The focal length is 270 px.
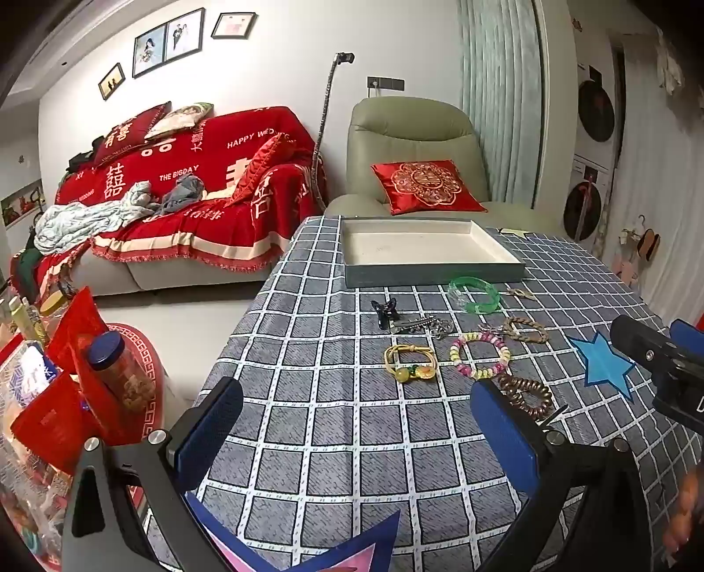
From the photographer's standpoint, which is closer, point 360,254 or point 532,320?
point 532,320

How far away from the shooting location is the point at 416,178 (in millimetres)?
1066

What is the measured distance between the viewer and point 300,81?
1.350 meters

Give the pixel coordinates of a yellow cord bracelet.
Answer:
(411,362)

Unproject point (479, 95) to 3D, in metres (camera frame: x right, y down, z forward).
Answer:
(0.782, -1.295, 1.209)

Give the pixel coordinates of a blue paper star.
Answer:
(604, 360)

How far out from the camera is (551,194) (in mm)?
1133

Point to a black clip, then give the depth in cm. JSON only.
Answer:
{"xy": [384, 309], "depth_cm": 31.0}

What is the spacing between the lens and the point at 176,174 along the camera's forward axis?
131.3 cm

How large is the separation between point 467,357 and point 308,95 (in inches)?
74.22

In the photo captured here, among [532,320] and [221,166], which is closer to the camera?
[532,320]

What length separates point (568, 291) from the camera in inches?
14.57

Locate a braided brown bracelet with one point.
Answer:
[525, 329]

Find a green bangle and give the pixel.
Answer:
(474, 295)

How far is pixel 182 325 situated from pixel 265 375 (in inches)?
46.10

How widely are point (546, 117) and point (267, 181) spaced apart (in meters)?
1.392

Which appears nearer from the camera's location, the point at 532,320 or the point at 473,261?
the point at 532,320

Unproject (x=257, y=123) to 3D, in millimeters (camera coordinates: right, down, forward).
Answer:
(-588, -1064, 1301)

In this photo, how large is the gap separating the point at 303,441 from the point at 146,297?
5.545 ft

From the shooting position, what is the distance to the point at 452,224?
0.542 meters

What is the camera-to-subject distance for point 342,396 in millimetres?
230

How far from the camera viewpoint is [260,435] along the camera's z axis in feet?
0.638

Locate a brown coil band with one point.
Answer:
[525, 393]
